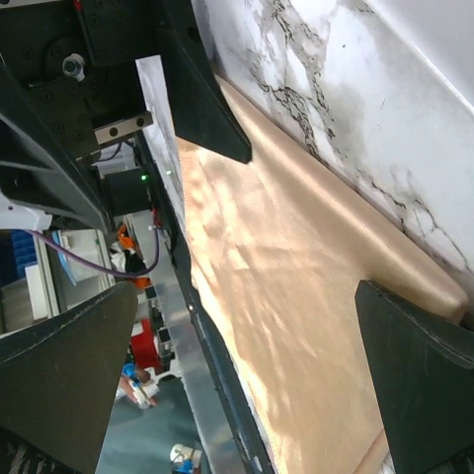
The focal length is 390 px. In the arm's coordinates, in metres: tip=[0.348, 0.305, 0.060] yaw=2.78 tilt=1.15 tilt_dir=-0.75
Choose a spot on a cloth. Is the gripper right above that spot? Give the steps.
Cloth: at (284, 241)
Going straight down, the gripper lands at: (337, 262)
Gap right in the picture ≈ -0.045 m
Gap up in the picture ≈ -0.013 m (measured parallel to the ground, though from here the point appears above the landing spot)
Picture right, in the arm's axes = (cos(yaw), sin(yaw)) = (cos(2.78), sin(2.78)) = (-0.935, 0.354)
Picture up, in the arm's axes = (-sin(yaw), cos(yaw)) = (-0.354, -0.935)
Move = gap right * picture right + gap up * picture up = -0.045 * (-0.935, 0.354) + (-0.013) * (-0.354, -0.935) = (0.047, -0.004) m
New position = tip + move = (0.348, 0.305) + (0.047, -0.004) = (0.395, 0.301) m
Length of the move = sqrt(0.047^2 + (-0.004)^2) = 0.047 m
Lined up (within 0.02 m)? 0.047 >= 0.02, so no
